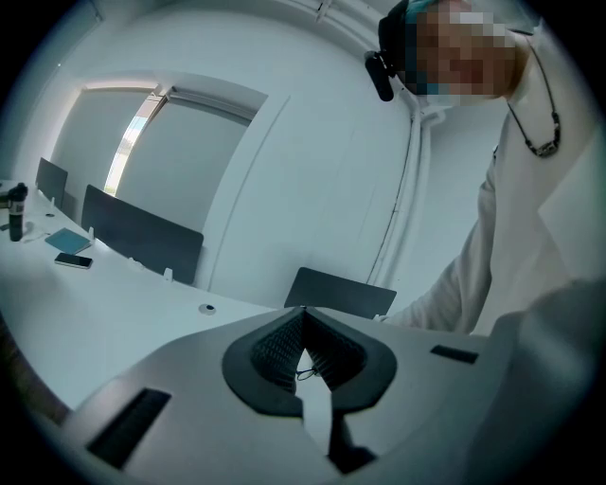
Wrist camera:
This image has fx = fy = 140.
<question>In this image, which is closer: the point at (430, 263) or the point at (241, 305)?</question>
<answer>the point at (241, 305)</answer>
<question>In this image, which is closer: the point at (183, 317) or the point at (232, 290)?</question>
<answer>the point at (183, 317)</answer>
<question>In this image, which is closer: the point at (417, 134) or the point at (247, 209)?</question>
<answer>the point at (247, 209)</answer>
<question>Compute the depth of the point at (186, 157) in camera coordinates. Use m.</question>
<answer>~0.630 m</answer>
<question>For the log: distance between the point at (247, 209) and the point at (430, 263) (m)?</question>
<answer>~1.257 m</answer>
